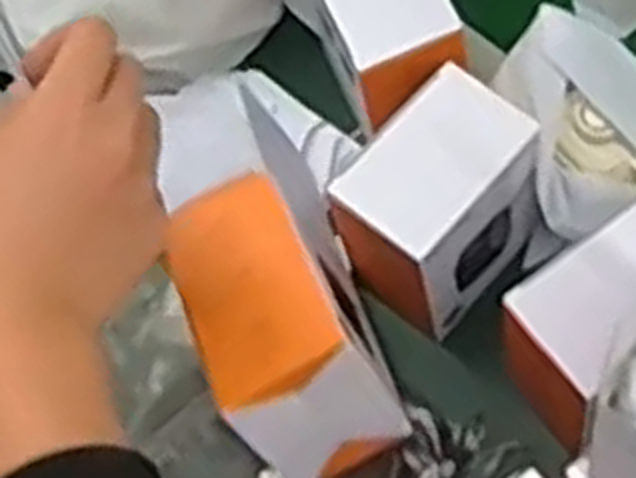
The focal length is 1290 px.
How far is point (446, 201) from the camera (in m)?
0.650
